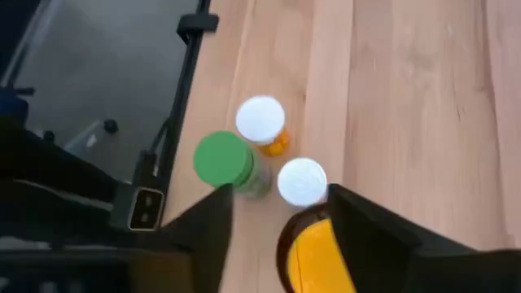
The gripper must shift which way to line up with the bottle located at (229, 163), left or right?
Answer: Left!
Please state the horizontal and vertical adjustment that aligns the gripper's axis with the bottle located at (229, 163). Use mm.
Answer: 32 mm left, 22 mm down.
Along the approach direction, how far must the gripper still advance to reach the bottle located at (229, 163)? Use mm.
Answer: Approx. 80 mm.
